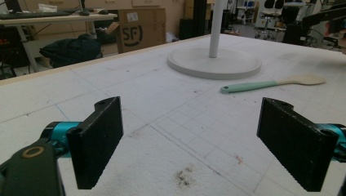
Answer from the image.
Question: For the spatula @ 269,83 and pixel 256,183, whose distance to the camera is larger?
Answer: That's the spatula @ 269,83.

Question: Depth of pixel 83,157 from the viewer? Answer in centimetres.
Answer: 6.7 centimetres or so.

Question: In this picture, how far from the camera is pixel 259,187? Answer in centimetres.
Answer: 14.2 centimetres from the camera.

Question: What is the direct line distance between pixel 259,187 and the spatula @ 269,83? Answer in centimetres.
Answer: My estimate is 21.7 centimetres.

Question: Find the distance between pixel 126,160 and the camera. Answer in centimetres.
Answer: Looks like 16.5 centimetres.

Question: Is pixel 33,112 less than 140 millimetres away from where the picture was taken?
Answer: No

